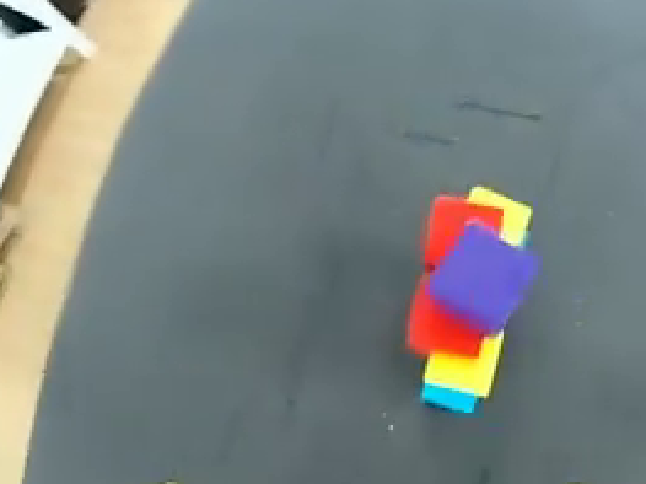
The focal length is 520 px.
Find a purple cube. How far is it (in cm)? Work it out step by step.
Position in the image: (480, 283)
Edge pixels: (444, 256), (519, 299)
Apparent size = sqrt((519 - 444)**2 + (299 - 256)**2) = 86 px
Real size ~ 3.2 cm
Distance from the camera = focal length * real size / apparent size = 520 * 3.2 / 86 = 19.3 cm
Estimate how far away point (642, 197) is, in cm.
31.2
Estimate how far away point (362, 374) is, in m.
0.33
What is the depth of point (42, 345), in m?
1.24
